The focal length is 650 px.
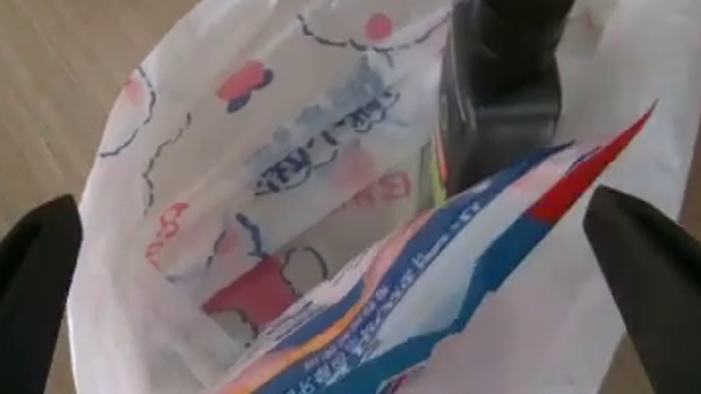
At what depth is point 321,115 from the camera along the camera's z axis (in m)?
0.342

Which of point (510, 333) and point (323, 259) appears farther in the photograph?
point (323, 259)

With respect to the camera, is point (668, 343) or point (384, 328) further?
point (384, 328)

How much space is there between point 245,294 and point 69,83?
0.176m

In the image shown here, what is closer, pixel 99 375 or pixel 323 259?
pixel 99 375

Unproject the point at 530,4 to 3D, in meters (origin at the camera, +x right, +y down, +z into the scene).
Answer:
(0.058, -0.062, 0.222)

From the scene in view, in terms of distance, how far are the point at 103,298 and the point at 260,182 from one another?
11.5 centimetres

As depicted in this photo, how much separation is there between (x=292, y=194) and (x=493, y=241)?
8.03 inches

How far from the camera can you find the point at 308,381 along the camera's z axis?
0.454 feet

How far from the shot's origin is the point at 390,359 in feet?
0.457

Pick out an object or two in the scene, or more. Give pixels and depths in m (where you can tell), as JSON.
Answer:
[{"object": "bag", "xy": [203, 150], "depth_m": 0.313}, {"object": "bottle", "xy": [507, 54], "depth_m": 0.231}, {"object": "packet", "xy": [381, 385]}]

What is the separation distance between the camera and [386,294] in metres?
0.144

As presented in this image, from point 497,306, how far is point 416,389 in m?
0.044

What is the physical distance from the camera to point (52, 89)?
0.372 m

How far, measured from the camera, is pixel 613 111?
0.249 metres

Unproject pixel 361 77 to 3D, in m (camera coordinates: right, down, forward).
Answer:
(0.005, -0.063, 0.348)

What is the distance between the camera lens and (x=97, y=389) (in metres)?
0.214

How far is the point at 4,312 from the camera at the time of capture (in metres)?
0.083
